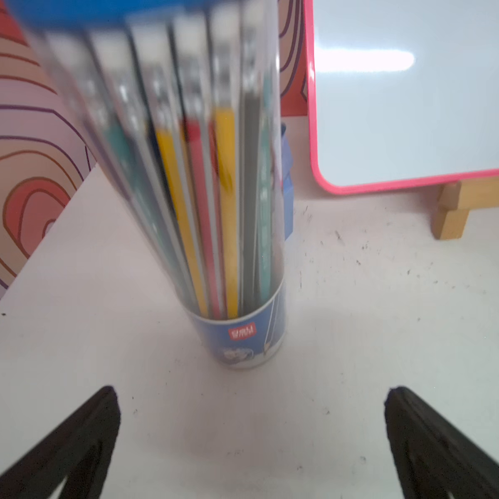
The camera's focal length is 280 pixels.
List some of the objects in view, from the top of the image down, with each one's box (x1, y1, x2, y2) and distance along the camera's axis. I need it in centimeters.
- clear pencil container: [7, 0, 286, 368]; 6.5 cm
- pencil: [240, 0, 271, 313]; 10.3 cm
- pencil: [210, 2, 242, 319]; 6.0 cm

